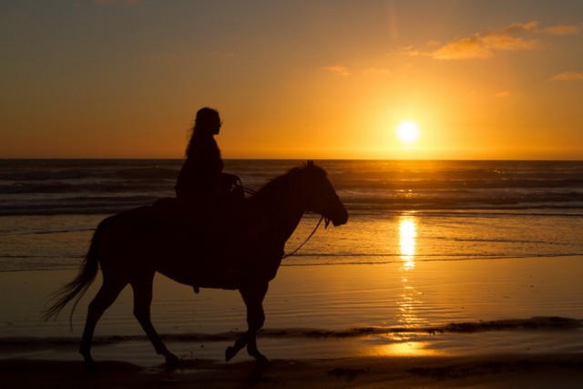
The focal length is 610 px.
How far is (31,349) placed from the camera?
20.2ft

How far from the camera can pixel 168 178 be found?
1807 inches

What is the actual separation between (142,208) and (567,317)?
5413 millimetres

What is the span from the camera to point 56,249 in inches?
527

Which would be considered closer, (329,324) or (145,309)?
(145,309)

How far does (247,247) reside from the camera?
560cm

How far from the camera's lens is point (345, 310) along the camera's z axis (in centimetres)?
800

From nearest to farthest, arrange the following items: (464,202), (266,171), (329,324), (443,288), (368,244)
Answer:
(329,324)
(443,288)
(368,244)
(464,202)
(266,171)

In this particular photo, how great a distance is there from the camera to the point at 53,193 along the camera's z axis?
32531mm

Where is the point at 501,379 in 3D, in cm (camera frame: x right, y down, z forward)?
(178, 157, 519)

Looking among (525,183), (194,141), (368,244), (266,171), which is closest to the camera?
(194,141)

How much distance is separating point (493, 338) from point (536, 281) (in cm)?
391

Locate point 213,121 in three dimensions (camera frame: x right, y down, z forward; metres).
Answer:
(-0.68, -0.64, 5.39)

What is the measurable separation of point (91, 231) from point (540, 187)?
35.4m

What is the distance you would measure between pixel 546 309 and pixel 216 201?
5.08 metres

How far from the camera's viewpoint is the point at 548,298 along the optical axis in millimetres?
8828

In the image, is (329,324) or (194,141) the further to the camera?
(329,324)

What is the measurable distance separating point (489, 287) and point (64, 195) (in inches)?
1029

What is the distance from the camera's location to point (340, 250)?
13.4 meters

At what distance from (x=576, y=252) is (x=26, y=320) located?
11214 millimetres

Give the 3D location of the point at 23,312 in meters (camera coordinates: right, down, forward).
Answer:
(-3.40, 1.50, 7.77)

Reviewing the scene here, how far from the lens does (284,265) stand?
11.7 metres

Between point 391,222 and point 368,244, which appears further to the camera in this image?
point 391,222
